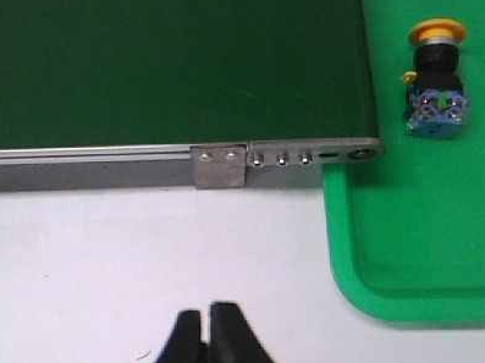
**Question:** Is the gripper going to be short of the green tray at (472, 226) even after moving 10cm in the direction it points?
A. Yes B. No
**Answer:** A.

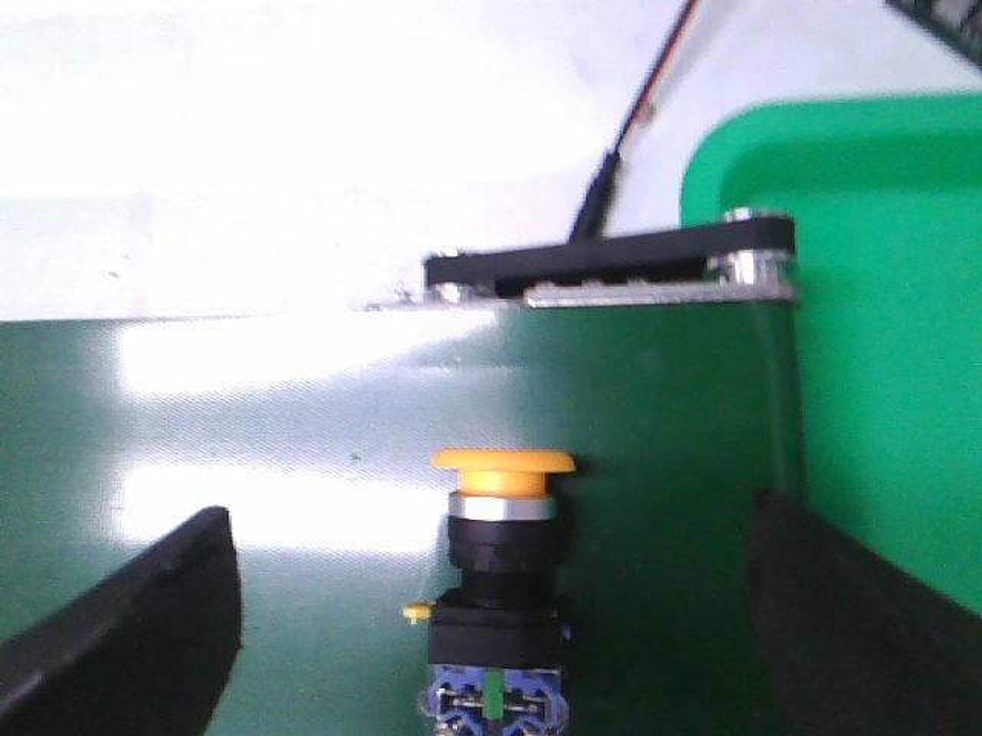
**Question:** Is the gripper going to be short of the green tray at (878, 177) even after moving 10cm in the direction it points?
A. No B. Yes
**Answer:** B.

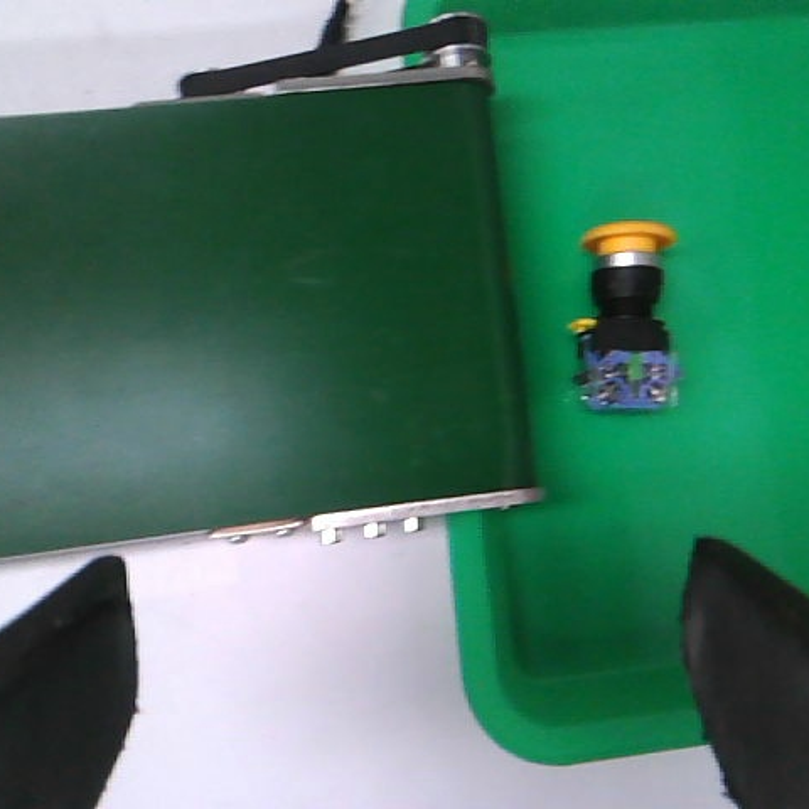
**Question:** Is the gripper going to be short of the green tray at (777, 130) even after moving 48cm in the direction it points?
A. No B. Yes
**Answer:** A.

